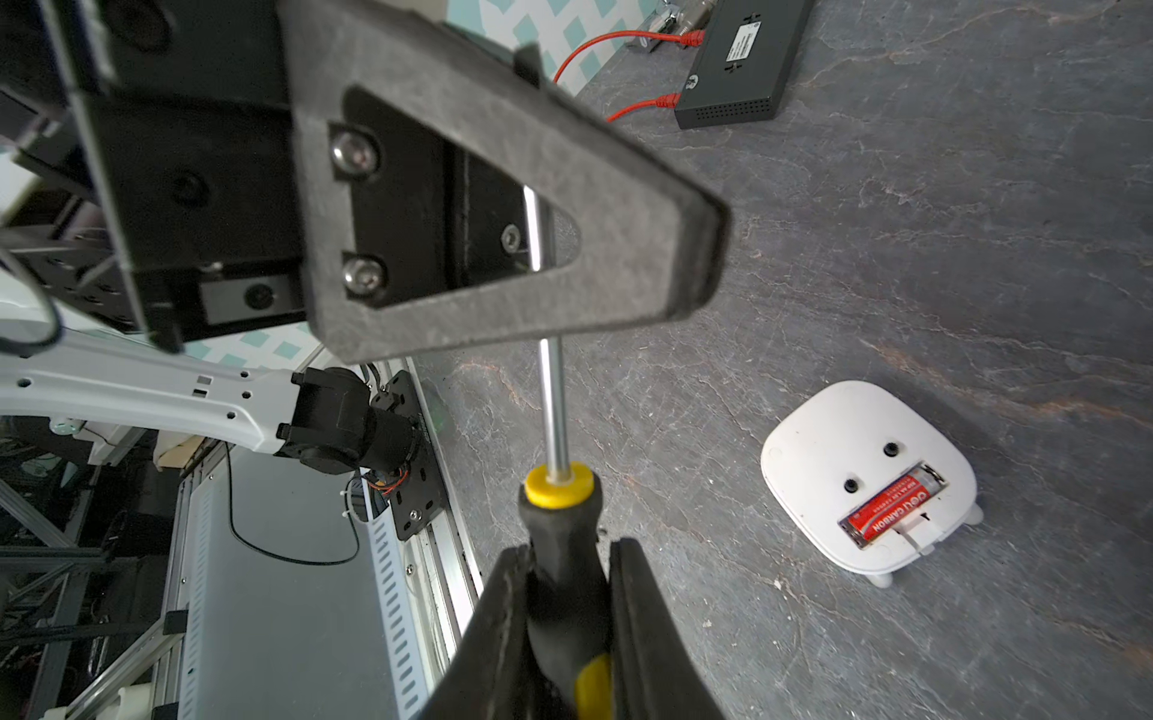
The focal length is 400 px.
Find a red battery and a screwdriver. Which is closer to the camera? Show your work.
Red battery: pixel (893, 508), depth ≈ 22.4 cm
Screwdriver: pixel (558, 486), depth ≈ 8.2 cm
Compare the depths: 8.2 < 22.4
Closer to the camera: screwdriver
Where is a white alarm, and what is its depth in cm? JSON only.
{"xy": [867, 480], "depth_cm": 23.2}
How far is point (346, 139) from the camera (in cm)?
8.0
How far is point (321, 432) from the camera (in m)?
0.368
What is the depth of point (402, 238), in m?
0.091
